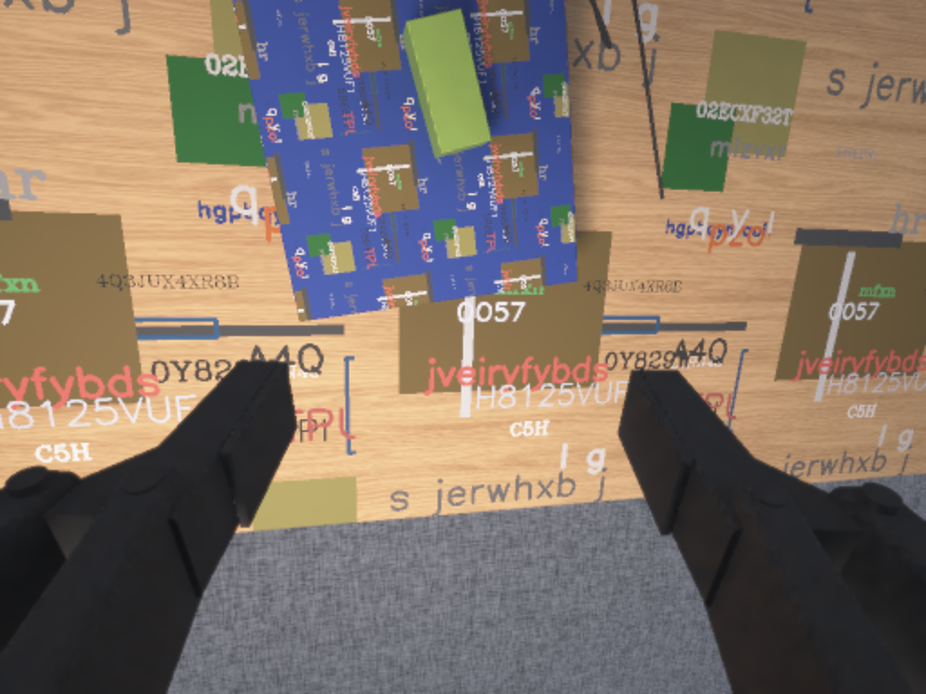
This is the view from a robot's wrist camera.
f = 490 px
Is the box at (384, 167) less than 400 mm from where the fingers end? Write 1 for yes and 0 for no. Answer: 1
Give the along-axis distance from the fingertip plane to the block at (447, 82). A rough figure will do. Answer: 210 mm from the fingertips.
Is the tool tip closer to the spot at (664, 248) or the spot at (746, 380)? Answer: It would be the spot at (664, 248).
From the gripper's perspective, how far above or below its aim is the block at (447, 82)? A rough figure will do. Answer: Approximately 58 mm up.
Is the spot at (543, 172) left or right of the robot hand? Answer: That's right.
